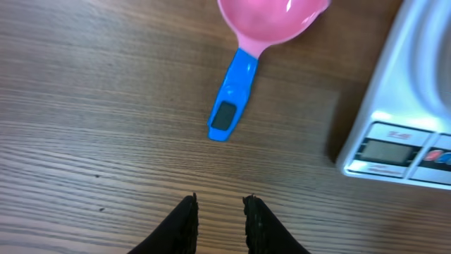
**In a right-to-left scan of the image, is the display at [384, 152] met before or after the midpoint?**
before

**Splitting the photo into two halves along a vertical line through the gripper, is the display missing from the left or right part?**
left

